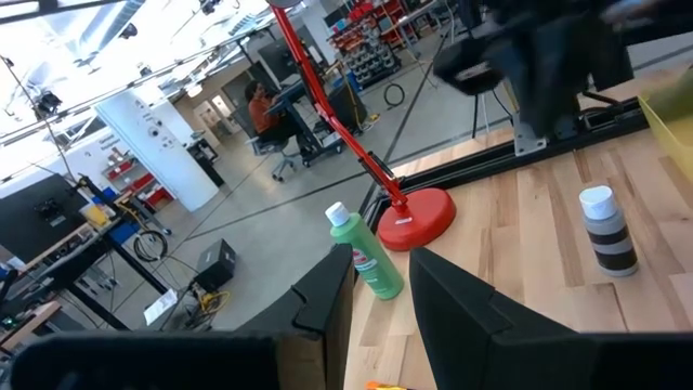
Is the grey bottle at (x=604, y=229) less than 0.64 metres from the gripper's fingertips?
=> Yes.
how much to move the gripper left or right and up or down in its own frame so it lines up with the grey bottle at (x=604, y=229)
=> Right by 0.235 metres, down by 0.087 metres.
